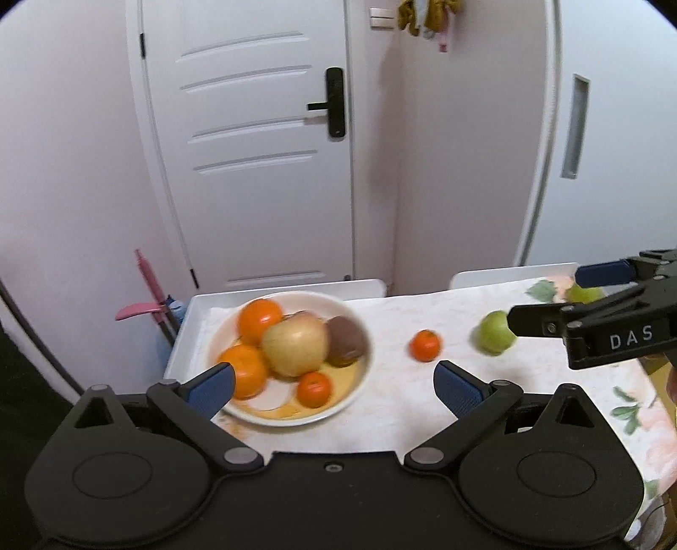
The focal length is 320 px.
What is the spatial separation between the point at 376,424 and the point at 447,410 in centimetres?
7.9

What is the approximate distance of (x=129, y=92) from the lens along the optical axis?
0.816m

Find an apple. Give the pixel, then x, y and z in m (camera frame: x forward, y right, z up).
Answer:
[296, 347], at (0.306, -0.037, -0.054)

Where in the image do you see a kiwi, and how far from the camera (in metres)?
(347, 345), 0.342 metres

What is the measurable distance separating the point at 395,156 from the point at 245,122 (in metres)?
0.598

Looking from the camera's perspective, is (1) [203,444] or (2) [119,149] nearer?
(1) [203,444]

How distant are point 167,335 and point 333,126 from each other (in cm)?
91.6

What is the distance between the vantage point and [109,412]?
69mm

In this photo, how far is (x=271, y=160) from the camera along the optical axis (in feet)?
3.704

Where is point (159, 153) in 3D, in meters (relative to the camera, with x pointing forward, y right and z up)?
(1.031, -0.698, 0.556)

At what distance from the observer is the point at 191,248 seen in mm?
1313

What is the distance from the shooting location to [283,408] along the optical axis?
314mm

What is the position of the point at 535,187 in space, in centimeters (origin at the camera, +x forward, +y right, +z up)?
(44.4, 34.6, 18.2)

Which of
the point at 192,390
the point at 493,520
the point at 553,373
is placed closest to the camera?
the point at 493,520

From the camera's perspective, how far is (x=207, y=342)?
354mm

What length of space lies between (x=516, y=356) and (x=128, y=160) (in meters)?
1.255

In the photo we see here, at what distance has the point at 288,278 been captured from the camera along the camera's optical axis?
1.479 metres

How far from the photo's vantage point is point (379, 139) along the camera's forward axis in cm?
111.5

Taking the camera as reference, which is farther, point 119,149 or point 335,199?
point 335,199
